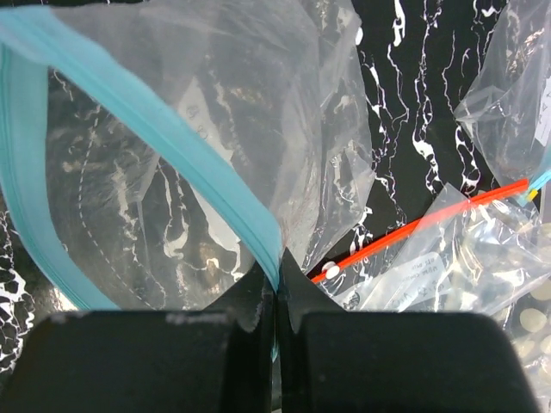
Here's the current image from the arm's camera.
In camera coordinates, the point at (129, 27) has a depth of 25.8 centimeters.
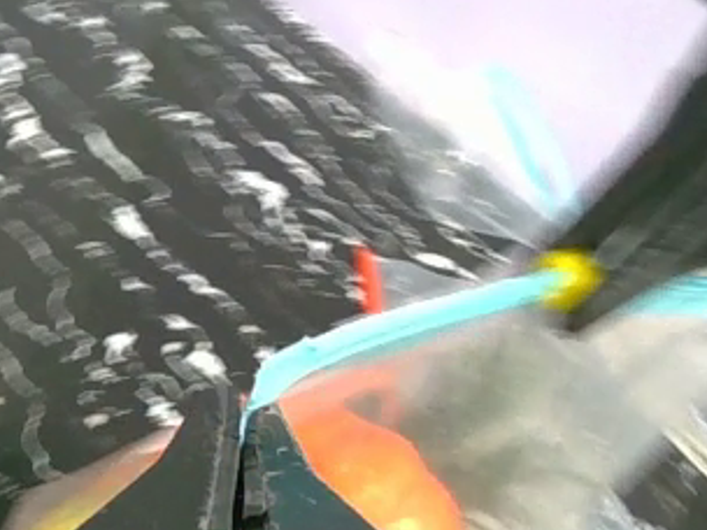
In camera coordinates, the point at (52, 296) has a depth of 46.4 centimeters.
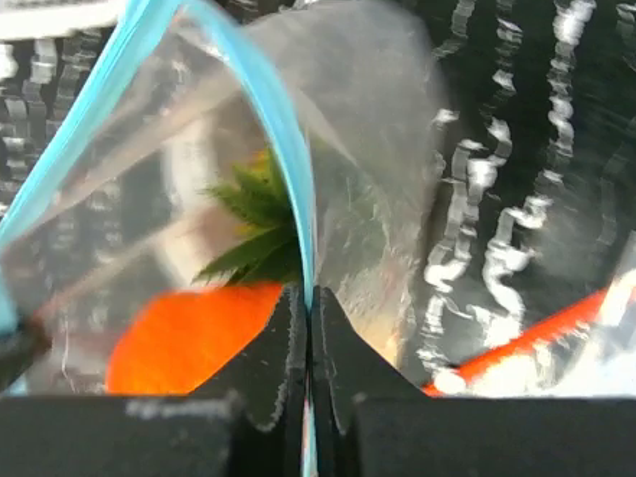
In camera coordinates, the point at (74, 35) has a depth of 48.2 centimeters.
